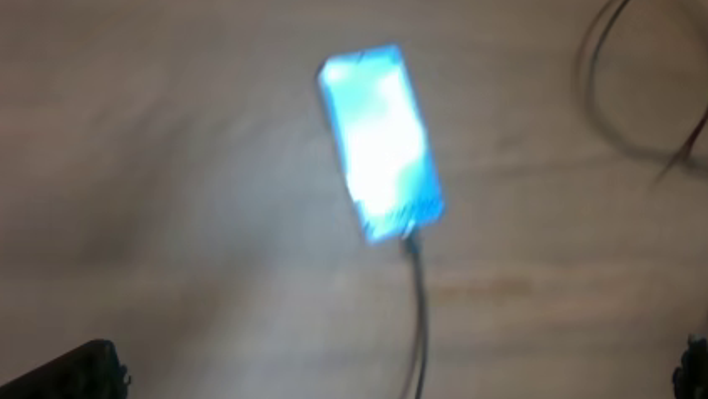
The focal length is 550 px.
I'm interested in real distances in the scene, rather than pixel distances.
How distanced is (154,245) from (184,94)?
0.405ft

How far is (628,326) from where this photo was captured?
1.757ft

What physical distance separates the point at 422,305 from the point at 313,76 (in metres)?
0.224

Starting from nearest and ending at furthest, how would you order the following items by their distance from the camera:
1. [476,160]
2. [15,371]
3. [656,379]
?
[15,371]
[476,160]
[656,379]

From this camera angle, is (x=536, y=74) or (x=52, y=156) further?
(x=536, y=74)

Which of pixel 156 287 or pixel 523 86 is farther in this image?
pixel 523 86

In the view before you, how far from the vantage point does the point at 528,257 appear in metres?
0.514

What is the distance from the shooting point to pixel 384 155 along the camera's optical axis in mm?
476

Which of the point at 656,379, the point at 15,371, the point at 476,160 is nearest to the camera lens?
the point at 15,371

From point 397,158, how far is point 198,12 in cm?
20.7

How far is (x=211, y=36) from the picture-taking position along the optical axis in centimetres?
45.6

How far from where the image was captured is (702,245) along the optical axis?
1.846 feet

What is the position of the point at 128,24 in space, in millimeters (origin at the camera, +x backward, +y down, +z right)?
(-442, -141, -181)

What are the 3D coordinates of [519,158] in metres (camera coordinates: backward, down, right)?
(-0.517, -0.040, 0.161)

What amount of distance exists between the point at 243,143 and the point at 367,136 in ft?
0.344

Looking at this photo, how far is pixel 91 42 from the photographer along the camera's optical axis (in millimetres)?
435

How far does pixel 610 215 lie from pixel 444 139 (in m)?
0.194

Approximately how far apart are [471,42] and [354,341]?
296 millimetres

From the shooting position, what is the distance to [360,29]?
0.487 m

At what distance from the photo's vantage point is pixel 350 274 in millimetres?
473

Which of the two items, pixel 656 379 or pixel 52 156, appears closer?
pixel 52 156

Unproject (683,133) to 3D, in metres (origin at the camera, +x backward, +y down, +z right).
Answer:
(-0.566, -0.072, 0.359)

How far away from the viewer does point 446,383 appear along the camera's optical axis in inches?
19.20
